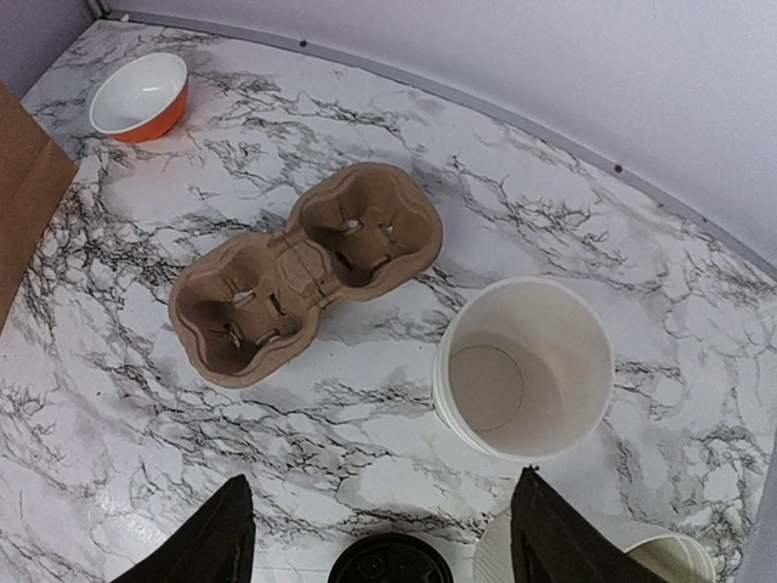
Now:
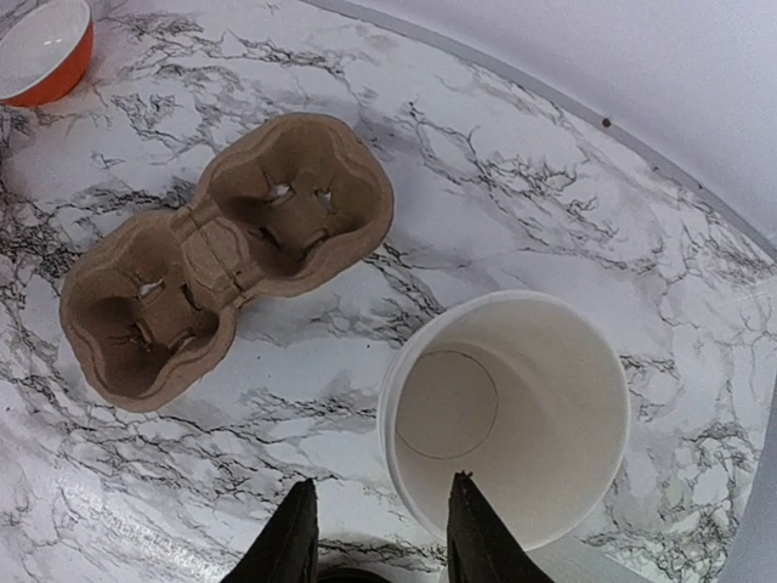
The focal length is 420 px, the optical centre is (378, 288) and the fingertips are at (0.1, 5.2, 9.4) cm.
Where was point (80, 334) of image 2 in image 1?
[187, 325]
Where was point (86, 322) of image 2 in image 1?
[191, 316]
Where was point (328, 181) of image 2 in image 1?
[390, 217]
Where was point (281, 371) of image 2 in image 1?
[349, 365]
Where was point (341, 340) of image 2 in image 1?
[399, 342]
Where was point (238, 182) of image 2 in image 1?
[321, 215]
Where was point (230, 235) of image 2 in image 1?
[316, 253]
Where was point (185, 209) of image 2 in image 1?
[279, 232]
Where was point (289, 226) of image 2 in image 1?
[358, 252]
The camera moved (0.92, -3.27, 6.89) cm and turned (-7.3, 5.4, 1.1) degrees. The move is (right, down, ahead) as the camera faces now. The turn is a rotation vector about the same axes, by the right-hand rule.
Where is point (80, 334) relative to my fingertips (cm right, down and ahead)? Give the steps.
Match in image 1: (187, 325)
Lens distortion: too large to triangulate
Estimated depth ~ 20.3 cm
Right of the camera ~ -17.5 cm
Down from the camera ~ 2.7 cm
Offset = (right, down, depth) - fingertips = (-17.5, 2.7, 20.3) - (0.1, 5.2, 9.4) = (-17.6, -2.5, 10.9) cm
Would the fingertips close on that exact spot? no
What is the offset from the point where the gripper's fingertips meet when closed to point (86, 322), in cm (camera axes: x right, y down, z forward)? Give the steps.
Match in image 1: (191, 316)
Lens distortion: too large to triangulate
Estimated depth ~ 21.1 cm
Right of the camera ~ -17.6 cm
Down from the camera ~ 2.1 cm
Offset = (right, down, depth) - fingertips = (-17.6, 2.1, 21.1) - (0.1, 5.2, 9.4) = (-17.7, -3.1, 11.7) cm
Would the fingertips close on that exact spot? no
